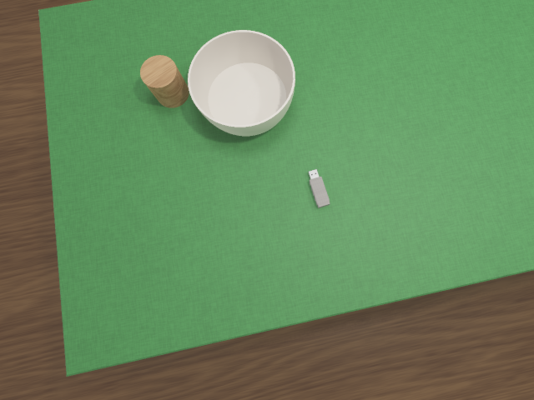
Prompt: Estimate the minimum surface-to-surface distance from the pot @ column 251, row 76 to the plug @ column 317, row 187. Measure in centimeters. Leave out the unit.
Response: 7.8

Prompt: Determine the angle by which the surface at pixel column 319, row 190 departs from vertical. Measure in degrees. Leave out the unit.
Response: 90

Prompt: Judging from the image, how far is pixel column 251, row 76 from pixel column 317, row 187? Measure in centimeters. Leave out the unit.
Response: 19.3

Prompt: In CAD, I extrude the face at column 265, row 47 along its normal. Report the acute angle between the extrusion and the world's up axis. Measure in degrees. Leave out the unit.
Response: 83

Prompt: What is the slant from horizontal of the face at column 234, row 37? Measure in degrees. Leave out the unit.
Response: 86

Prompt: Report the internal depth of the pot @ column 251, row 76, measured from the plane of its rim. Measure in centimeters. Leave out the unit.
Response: 5.5

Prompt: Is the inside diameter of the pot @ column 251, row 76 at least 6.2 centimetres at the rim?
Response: yep

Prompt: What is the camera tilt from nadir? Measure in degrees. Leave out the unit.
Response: 13

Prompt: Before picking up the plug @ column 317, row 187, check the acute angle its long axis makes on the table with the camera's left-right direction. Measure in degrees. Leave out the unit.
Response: 74

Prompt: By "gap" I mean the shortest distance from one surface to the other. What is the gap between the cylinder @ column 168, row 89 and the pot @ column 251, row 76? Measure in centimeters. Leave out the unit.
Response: 1.7

